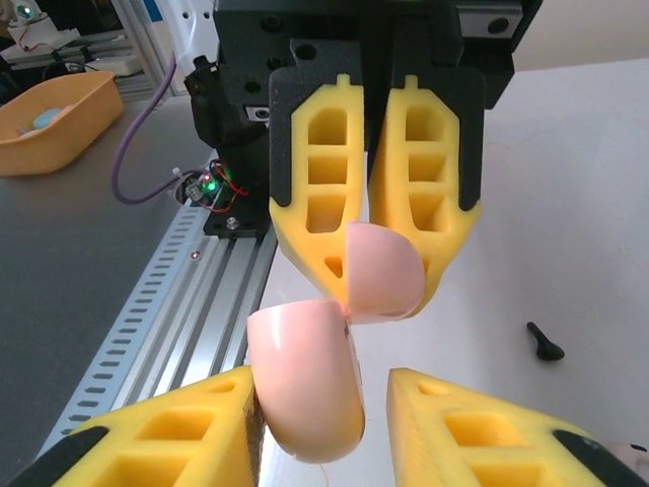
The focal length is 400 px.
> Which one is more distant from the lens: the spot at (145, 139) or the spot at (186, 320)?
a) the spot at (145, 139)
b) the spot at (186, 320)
a)
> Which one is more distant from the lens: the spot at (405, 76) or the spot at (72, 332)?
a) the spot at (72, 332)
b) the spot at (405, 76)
a)
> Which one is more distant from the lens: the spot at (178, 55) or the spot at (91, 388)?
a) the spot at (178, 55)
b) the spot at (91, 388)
a)
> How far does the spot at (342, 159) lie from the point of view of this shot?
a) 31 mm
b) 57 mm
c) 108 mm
c)
